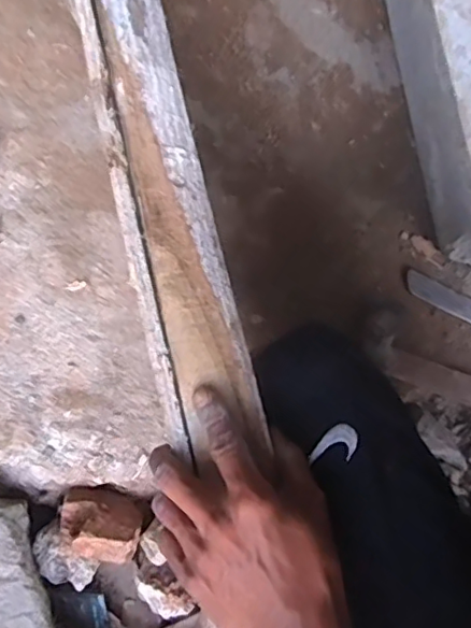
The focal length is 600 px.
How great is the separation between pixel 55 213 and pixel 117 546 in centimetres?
43.3

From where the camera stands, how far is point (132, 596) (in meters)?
0.757

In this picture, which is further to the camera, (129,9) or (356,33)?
(356,33)

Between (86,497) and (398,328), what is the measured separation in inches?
17.92

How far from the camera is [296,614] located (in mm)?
365

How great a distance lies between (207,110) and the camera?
82.0cm

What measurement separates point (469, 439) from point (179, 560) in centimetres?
55.1

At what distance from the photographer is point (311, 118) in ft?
2.781

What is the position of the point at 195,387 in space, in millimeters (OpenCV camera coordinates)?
(-31, 50, 419)

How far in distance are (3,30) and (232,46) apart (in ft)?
1.096

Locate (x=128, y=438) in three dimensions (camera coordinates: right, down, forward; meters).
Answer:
(-0.140, 0.153, 0.750)

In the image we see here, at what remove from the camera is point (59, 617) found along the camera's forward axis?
2.560 ft

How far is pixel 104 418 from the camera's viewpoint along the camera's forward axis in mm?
749

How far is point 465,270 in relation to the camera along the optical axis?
825 mm

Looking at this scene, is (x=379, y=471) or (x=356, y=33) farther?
(x=356, y=33)

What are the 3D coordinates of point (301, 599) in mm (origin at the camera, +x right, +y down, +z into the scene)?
(35, 166, 366)

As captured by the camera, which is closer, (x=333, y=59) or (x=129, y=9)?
(x=129, y=9)

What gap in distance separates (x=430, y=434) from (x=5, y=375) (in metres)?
0.539

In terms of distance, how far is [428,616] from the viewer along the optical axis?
441 mm

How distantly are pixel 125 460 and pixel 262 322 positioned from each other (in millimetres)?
249

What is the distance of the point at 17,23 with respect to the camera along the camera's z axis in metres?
0.828
